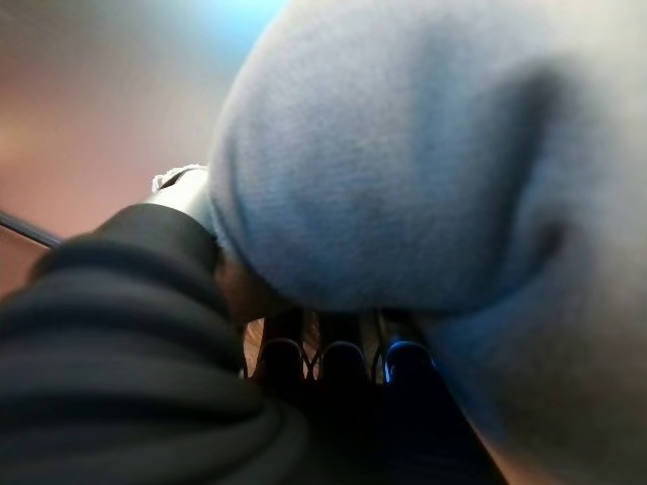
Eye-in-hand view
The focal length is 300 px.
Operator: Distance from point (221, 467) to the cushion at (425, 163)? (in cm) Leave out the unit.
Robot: 6.5
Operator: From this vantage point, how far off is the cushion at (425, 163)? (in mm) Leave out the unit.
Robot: 58
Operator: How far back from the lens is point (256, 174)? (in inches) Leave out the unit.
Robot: 3.0
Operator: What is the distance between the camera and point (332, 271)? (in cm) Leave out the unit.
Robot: 7.5
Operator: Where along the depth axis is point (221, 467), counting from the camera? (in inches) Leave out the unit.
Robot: 1.9
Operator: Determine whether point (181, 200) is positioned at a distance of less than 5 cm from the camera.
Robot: no
